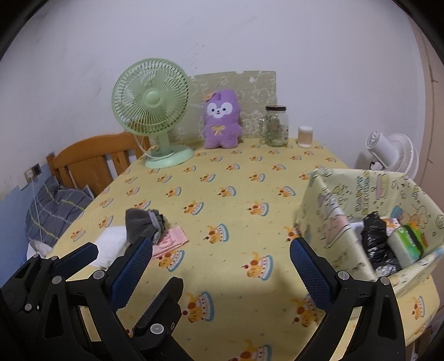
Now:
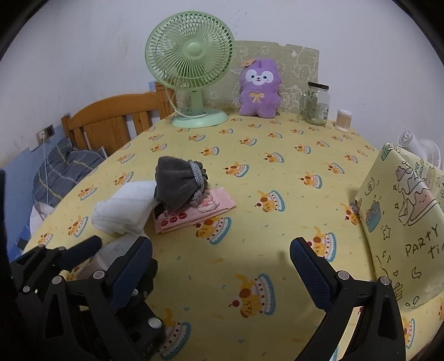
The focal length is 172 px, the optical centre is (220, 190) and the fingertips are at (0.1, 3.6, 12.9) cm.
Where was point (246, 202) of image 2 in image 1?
[197, 236]
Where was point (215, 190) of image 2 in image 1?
[173, 229]
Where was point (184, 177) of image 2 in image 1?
[145, 223]
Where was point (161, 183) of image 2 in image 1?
[129, 229]
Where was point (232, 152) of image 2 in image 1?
[192, 191]
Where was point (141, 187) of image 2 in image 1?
[116, 232]
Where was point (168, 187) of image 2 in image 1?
[134, 232]
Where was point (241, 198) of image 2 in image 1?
[193, 234]
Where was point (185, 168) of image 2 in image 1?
[145, 216]
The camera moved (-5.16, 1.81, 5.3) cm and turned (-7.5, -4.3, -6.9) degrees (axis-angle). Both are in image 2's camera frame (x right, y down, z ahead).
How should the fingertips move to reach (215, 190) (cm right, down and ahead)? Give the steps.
Same point in image 1: (173, 229)
Lens distortion: too large to triangulate
Depth by eye ≈ 20.9 cm
Right of the camera = (x − centre x) × depth ÷ focal length = (215 − 220) × 20.9 ÷ 172 = -0.6 cm
Down from the camera = (y − centre y) × depth ÷ focal length = (190 − 190) × 20.9 ÷ 172 = 0.0 cm
From the fingertips = (right, down, depth) − fingertips = (-0.6, 0.0, 20.9) − (0.1, 3.6, 12.9) = (-0.7, -3.6, 8.0) cm
Between the fingers? no
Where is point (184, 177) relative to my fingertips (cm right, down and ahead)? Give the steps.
Same point in image 1: (145, 223)
Lens distortion: too large to triangulate
Depth by eye ≈ 16.7 cm
Right of the camera = (x − centre x) × depth ÷ focal length = (184 − 220) × 16.7 ÷ 172 = -3.5 cm
Down from the camera = (y − centre y) × depth ÷ focal length = (177 − 190) × 16.7 ÷ 172 = -1.3 cm
From the fingertips = (right, down, depth) − fingertips = (-3.5, -1.3, 16.7) − (0.1, 3.6, 12.9) = (-3.6, -4.9, 3.8) cm
Between the fingers? no
